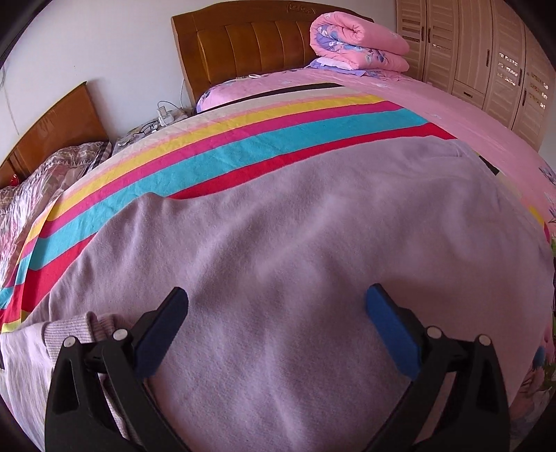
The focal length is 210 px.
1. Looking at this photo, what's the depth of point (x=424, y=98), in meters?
0.730 meters
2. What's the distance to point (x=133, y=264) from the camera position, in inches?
5.0 inches
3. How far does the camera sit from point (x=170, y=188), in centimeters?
20.7 centimeters
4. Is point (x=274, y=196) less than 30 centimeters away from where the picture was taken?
yep
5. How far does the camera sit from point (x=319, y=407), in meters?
0.067 meters
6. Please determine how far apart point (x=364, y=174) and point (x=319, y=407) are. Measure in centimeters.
15.5 centimeters
